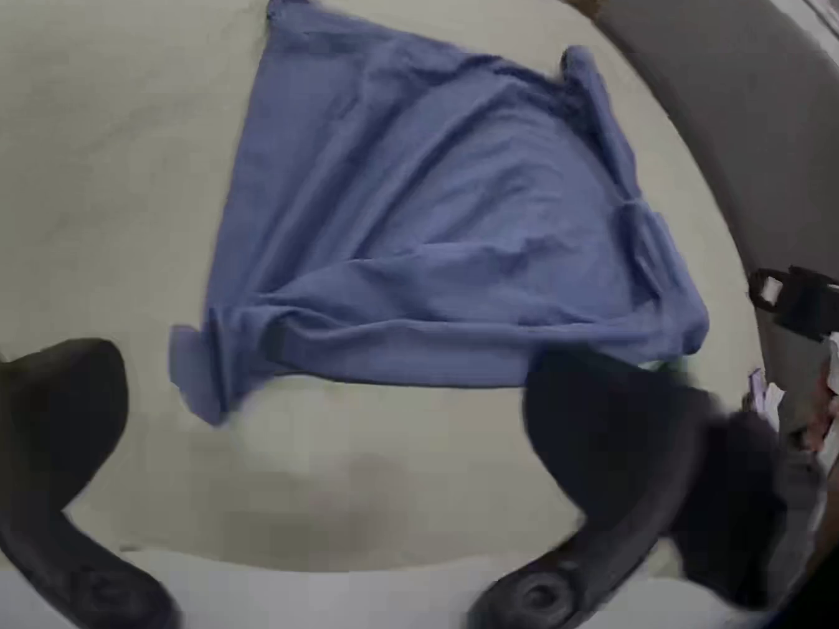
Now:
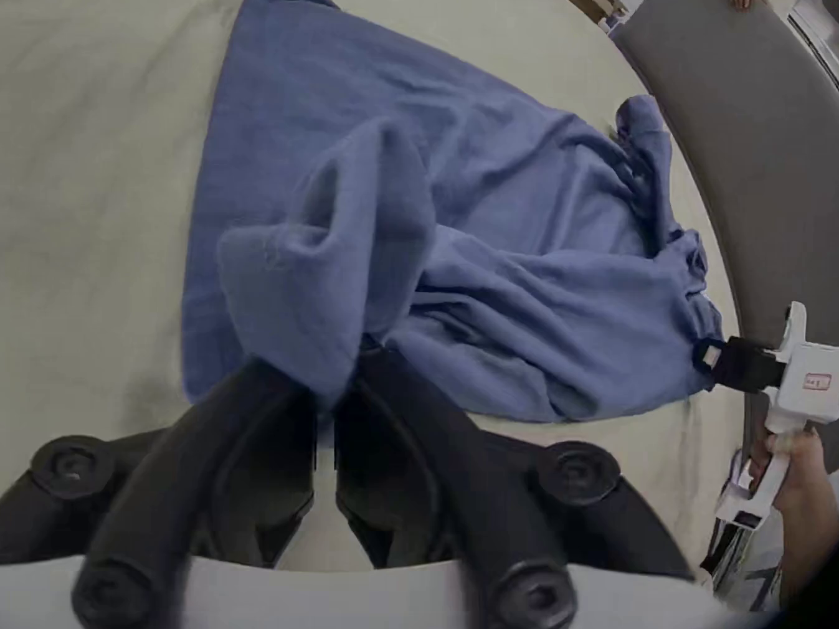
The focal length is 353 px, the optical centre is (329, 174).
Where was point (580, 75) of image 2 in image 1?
[540, 45]
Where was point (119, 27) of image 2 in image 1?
[204, 19]
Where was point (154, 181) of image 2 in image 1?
[241, 84]
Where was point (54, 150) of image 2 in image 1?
[181, 72]
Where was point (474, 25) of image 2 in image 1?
[439, 13]
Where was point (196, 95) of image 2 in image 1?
[257, 50]
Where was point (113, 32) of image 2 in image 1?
[201, 21]
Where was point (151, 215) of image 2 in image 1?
[241, 97]
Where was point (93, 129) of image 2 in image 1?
[202, 63]
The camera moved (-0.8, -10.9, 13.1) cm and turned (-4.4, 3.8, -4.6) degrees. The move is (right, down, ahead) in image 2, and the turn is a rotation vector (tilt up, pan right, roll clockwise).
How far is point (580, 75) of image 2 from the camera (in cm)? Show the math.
In image 1: (540, 45)
Lens distortion: too large to triangulate
Estimated depth ≈ 46.9 cm
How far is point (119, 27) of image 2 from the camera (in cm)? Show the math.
In image 1: (204, 19)
Lens distortion: too large to triangulate
Estimated depth ≈ 18.7 cm
